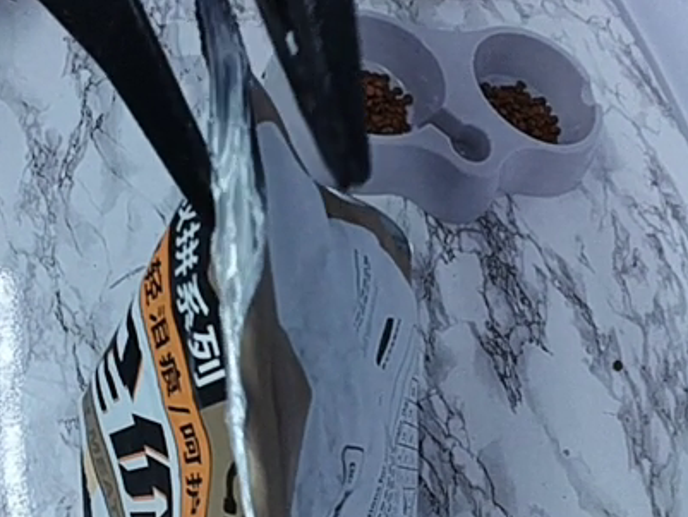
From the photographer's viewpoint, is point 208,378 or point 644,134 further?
point 644,134

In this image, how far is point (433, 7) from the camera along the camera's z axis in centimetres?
56.3

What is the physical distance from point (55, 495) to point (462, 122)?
0.39 m

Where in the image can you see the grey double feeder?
(477, 127)

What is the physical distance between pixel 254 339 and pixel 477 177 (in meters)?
0.37

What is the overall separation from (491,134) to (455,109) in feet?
0.11

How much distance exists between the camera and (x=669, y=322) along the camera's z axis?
0.48m

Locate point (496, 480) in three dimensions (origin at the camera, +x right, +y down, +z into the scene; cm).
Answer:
(11.2, 15.6, 39.4)

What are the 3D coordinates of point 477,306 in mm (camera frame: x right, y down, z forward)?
(102, 36, 442)

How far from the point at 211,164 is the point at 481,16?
0.57 meters

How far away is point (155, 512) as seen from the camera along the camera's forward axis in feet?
0.46

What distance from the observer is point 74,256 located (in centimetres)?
38.4

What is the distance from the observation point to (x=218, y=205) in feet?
0.28

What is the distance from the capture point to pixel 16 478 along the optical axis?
0.32 m

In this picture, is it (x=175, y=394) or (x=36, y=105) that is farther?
(x=36, y=105)

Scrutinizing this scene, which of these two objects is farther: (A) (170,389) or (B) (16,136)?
(B) (16,136)

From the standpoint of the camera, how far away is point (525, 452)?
16.00 inches

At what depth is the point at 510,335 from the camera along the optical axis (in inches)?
17.28
